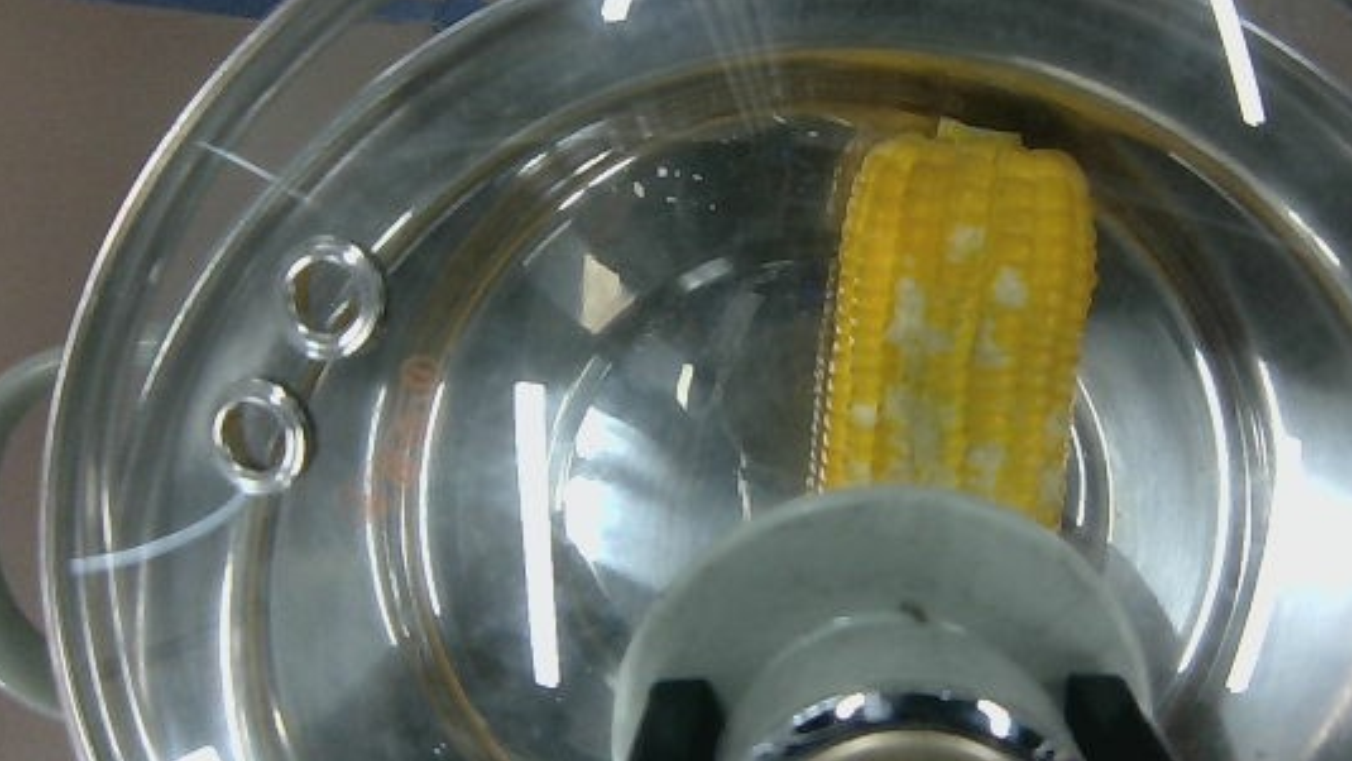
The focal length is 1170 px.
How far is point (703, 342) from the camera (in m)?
0.25
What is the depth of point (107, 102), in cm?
29.9
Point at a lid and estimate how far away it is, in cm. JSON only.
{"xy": [448, 345], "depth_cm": 22.6}
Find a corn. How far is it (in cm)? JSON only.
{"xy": [971, 236], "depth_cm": 21.8}
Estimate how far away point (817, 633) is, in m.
0.15
